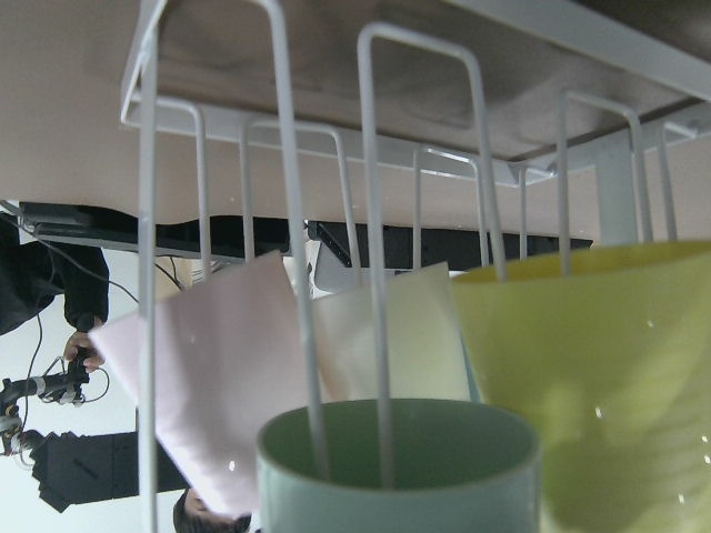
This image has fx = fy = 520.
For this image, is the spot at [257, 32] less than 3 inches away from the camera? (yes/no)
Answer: no
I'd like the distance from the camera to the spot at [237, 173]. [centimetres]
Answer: 34.2
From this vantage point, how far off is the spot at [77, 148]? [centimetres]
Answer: 28.5
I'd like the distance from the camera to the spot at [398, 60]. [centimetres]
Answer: 18.9
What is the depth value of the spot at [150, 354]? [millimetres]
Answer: 138
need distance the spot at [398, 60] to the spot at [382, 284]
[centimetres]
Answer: 9.6
